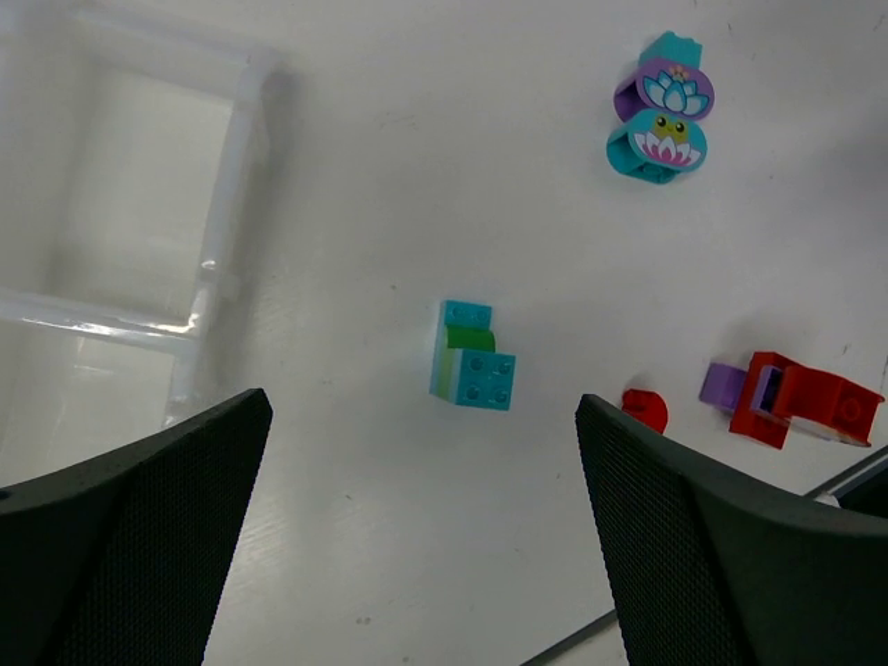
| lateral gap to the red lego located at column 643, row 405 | 14.4 centimeters right |
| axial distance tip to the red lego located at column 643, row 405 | 12.3 centimeters |
